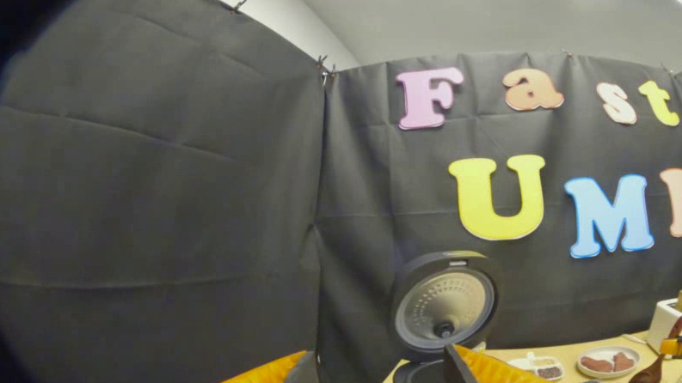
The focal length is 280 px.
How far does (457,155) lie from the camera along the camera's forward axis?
38.32 inches

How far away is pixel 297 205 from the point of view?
1.077 m

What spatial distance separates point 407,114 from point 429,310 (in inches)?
36.50

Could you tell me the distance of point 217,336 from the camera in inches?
25.17

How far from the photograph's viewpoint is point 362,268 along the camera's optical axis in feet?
3.334

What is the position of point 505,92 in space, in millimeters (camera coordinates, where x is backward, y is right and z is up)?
(-952, 676, 504)

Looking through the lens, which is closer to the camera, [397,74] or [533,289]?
[533,289]

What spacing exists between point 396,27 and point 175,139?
2.911 metres

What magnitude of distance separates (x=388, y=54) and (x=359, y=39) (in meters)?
0.440

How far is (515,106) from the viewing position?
2.990 feet

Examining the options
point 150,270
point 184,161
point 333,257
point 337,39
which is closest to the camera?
point 150,270

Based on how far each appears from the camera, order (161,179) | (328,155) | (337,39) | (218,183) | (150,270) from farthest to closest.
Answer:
(337,39) → (328,155) → (218,183) → (161,179) → (150,270)

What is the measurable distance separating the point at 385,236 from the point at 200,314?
28.15 inches

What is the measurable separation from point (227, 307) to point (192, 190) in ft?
1.300

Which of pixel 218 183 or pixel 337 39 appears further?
pixel 337 39

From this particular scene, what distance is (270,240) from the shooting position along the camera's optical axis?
92.5 centimetres

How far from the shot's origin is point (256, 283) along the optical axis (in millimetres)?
825

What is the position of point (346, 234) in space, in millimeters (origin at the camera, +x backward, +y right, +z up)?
(-1077, 19, -191)

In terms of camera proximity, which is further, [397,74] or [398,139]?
[397,74]

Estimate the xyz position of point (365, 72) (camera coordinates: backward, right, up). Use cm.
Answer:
(-132.4, 11.0, 71.6)

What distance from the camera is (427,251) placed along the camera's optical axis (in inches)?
36.37

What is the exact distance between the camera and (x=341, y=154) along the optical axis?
1.199m

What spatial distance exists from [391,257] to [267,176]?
569 mm
